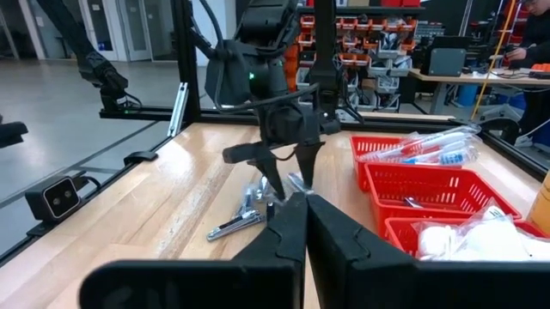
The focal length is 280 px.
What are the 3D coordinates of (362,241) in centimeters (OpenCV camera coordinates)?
(2.0, 2.0, 6.5)

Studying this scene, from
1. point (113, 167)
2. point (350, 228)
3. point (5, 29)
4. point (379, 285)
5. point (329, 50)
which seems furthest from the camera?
point (5, 29)

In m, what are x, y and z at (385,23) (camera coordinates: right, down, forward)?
(0.764, -0.947, 1.976)

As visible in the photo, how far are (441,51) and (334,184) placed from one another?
6.473 feet

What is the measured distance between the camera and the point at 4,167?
2.11 metres

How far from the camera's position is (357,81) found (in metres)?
2.20

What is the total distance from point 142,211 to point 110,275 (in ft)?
1.32

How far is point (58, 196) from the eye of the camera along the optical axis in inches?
14.25

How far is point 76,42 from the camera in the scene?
657 mm

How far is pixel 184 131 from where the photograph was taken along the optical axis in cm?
69.3

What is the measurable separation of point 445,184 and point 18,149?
320.3 cm

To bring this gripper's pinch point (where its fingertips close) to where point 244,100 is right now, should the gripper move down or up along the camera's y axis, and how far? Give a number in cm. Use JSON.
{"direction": "up", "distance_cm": 8.7}

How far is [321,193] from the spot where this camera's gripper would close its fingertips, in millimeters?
340

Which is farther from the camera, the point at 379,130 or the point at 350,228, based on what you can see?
the point at 379,130

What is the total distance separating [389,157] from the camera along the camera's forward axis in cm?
45.1

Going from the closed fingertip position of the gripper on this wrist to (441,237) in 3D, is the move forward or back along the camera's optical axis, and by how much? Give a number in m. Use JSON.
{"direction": "forward", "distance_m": 0.149}

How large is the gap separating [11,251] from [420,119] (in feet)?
2.69

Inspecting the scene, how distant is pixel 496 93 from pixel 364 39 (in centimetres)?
233.8

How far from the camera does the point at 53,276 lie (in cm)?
28.8

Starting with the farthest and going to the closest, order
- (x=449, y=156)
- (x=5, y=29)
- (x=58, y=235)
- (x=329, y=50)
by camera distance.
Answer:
1. (x=5, y=29)
2. (x=329, y=50)
3. (x=449, y=156)
4. (x=58, y=235)

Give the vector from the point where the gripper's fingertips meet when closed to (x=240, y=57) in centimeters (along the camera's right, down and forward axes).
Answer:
(-5.7, -13.7, 22.6)

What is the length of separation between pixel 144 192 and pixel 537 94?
10.340 ft

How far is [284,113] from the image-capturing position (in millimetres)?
374

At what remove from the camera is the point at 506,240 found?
23.2 cm

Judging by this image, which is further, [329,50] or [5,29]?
[5,29]

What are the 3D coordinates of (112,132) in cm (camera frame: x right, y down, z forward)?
(-168.4, -23.2, 278.5)

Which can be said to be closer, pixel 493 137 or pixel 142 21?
pixel 493 137
